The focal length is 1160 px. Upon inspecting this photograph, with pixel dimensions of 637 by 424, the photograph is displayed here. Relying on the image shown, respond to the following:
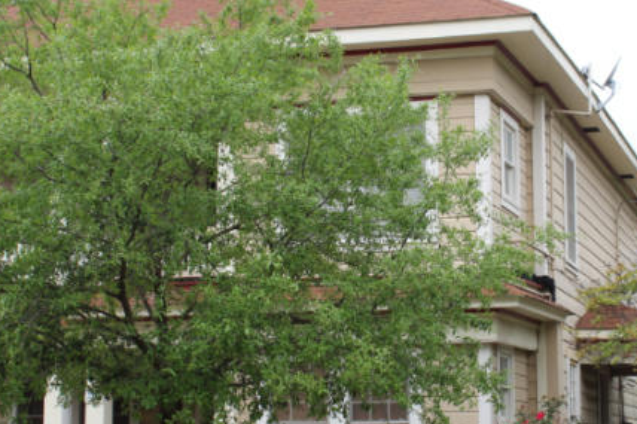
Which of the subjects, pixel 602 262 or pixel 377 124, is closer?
pixel 377 124

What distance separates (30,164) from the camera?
984 centimetres

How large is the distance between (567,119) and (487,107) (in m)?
4.33

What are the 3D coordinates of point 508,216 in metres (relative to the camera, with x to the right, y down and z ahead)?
(2.46, 0.06, 14.94)

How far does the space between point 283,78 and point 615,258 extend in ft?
47.1

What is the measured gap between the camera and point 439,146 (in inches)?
424

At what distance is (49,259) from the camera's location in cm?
959

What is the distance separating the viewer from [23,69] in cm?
1134

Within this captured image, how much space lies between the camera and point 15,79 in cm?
1150

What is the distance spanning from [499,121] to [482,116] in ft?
1.80

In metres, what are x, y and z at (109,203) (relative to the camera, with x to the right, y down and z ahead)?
(-1.69, -0.07, 9.57)

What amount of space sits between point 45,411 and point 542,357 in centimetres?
721

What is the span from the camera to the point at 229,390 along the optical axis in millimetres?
10128

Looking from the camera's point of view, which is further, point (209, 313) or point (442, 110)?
point (442, 110)

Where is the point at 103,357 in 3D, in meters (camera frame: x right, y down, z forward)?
(-1.90, 1.30, 10.40)

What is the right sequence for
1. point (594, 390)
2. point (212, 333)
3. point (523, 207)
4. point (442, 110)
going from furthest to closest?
point (594, 390) → point (523, 207) → point (442, 110) → point (212, 333)

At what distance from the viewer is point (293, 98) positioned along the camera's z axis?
36.3 ft

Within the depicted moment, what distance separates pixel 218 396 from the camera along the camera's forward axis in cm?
992

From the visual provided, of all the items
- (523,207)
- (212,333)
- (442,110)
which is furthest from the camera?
(523,207)

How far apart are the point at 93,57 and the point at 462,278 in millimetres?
3703

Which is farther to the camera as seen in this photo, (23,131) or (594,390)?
(594,390)

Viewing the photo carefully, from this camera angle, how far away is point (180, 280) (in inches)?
489

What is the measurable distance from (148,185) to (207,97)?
2.96ft
